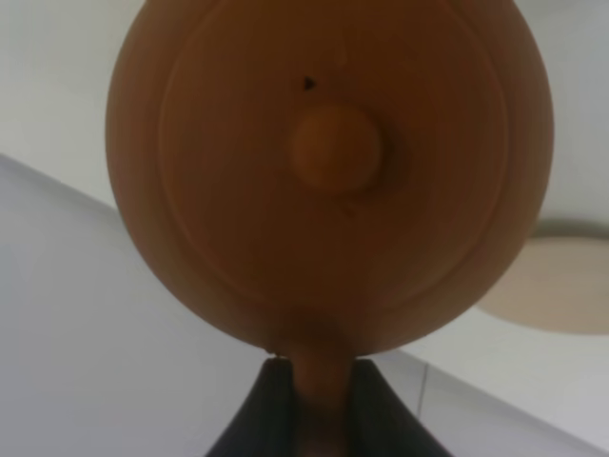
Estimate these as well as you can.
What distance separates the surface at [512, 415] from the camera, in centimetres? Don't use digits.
forty-eight centimetres
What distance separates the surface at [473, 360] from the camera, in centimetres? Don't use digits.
forty-two centimetres
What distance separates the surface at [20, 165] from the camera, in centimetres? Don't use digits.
thirty-one centimetres
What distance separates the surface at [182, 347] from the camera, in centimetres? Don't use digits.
thirty-nine centimetres
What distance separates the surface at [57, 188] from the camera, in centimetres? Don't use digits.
thirty-two centimetres
